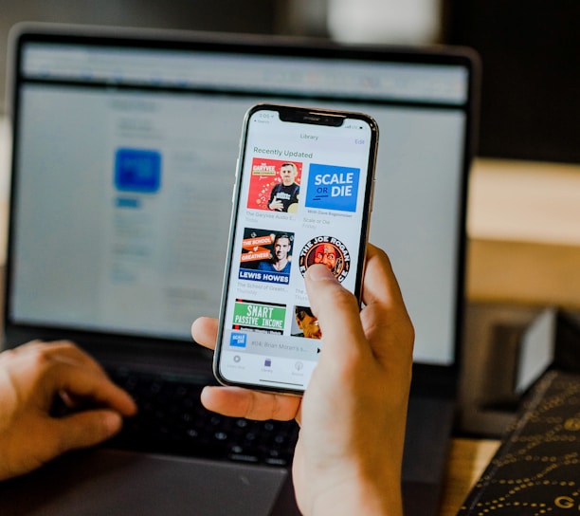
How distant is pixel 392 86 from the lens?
2.04ft

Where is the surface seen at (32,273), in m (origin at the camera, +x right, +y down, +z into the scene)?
(-0.25, 0.02, 0.69)

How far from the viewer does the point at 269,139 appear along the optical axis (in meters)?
0.41

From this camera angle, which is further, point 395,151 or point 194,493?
point 395,151

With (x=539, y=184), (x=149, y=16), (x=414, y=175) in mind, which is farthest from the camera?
(x=149, y=16)

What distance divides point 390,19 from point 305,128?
1.01 metres

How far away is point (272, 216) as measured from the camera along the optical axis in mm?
406

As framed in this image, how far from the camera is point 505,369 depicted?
25.8 inches

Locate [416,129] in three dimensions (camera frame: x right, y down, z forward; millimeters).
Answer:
(110, -111, 615)

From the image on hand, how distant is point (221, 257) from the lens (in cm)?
65

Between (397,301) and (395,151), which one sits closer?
(397,301)

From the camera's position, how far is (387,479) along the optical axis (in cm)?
34

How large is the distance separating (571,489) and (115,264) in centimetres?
44

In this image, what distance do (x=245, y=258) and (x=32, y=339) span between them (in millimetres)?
369

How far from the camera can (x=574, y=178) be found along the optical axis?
113cm

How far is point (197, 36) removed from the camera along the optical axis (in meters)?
0.65

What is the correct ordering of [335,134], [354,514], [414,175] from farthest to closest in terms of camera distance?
[414,175], [335,134], [354,514]

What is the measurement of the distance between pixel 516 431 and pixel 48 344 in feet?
1.16

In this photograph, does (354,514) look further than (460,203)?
No

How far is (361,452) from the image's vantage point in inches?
13.3

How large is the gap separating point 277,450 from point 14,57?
0.44 metres

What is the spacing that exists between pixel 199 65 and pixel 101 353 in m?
0.28

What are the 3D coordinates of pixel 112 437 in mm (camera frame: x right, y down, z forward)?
(-129, 131, 518)
